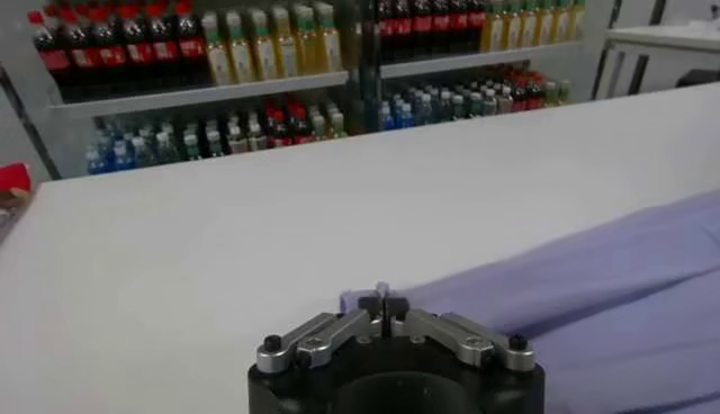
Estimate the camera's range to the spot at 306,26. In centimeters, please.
Approximately 118.0 cm
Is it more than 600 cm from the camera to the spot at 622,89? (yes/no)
No
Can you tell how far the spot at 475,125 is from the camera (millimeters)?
Approximately 550 mm
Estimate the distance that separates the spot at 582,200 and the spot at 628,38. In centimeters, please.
Approximately 126.0 cm
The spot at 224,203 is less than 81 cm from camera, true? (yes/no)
Yes
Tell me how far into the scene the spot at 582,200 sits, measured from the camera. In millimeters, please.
Approximately 379 mm
